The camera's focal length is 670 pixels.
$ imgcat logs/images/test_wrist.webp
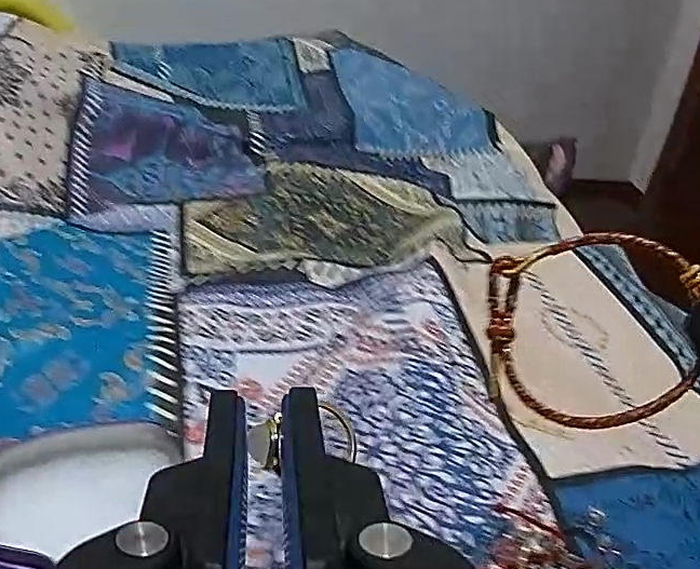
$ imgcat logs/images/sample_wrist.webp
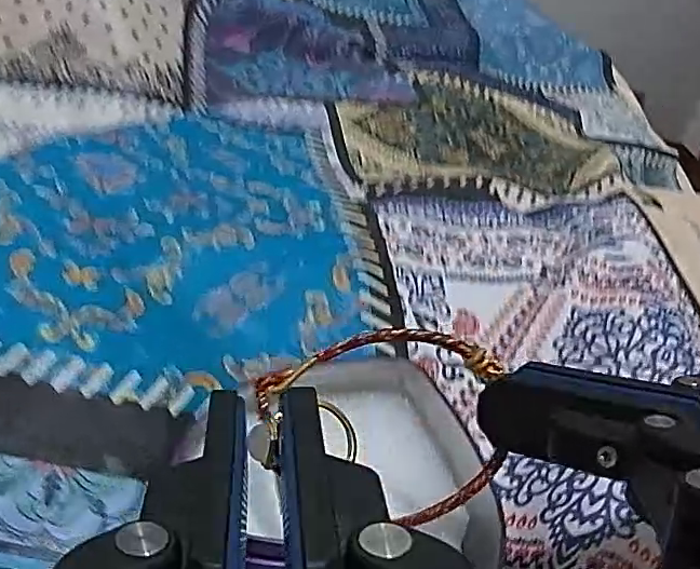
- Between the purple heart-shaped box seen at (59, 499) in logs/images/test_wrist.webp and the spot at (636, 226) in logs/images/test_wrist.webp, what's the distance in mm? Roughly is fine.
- Just about 2295 mm.
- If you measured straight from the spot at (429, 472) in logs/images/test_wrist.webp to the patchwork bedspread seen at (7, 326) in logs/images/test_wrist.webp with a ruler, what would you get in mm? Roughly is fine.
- approx 234 mm
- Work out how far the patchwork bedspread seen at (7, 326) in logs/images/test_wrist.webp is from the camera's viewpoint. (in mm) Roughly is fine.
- Approximately 328 mm.
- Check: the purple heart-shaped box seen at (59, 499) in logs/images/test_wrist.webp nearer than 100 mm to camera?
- No.
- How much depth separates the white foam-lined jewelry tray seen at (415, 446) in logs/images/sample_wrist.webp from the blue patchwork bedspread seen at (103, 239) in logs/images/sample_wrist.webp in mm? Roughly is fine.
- That's about 39 mm.
